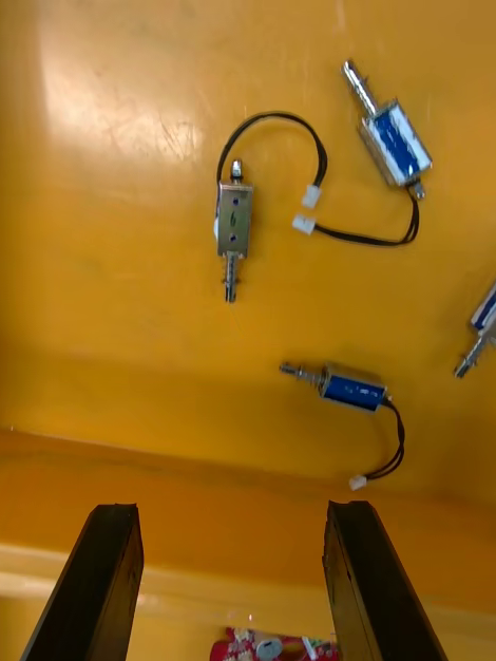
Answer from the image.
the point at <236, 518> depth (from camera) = 0.203 metres
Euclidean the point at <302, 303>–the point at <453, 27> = 0.125 metres
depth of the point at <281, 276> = 0.194 metres
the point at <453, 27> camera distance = 0.160 metres
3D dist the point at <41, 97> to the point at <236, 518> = 0.208 metres
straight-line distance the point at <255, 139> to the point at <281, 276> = 0.060 metres
